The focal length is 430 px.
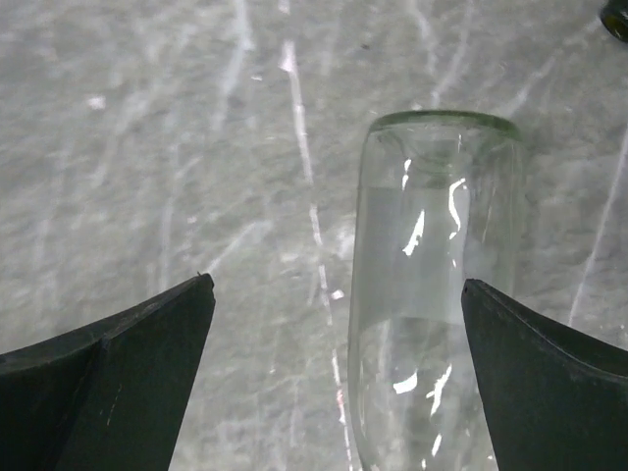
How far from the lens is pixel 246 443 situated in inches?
12.59

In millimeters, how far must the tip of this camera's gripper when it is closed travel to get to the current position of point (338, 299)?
139

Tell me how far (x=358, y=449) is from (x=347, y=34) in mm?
275

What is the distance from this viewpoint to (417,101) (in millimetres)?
259

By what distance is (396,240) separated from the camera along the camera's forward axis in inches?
10.36

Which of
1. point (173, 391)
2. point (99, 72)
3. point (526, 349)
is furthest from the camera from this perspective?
point (99, 72)

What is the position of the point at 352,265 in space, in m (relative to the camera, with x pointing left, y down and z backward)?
(-0.026, 0.020, -0.280)

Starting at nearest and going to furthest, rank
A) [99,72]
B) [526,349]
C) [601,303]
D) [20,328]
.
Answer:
[526,349] → [601,303] → [99,72] → [20,328]

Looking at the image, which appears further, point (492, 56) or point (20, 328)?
point (20, 328)

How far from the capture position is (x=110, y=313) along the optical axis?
0.370 m

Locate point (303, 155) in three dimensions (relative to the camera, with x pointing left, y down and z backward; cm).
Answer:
(0.6, -5.5, -29.2)

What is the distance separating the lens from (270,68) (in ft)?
0.985

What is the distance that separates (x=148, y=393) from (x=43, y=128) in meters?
0.373

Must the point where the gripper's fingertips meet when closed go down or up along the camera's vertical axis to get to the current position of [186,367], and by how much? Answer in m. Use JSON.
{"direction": "down", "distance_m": 0.022}

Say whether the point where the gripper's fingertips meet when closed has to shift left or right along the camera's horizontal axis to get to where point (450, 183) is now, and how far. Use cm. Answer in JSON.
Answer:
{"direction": "right", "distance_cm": 7.3}

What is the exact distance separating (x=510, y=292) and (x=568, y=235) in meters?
0.045

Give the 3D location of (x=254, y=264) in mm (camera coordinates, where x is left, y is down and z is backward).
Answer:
(42, 21, -311)

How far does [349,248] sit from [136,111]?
0.208m

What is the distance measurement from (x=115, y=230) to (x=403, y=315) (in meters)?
0.247

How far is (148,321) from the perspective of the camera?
10.8cm

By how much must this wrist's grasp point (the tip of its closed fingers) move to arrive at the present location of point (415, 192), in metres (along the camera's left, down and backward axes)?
(-0.054, -0.044, -0.107)

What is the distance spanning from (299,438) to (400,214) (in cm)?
17.3

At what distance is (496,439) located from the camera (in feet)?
0.366

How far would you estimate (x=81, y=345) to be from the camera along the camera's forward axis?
0.090 m

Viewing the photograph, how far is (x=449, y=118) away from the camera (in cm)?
24.6

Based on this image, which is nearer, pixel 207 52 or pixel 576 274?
pixel 576 274

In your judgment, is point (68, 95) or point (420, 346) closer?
point (420, 346)
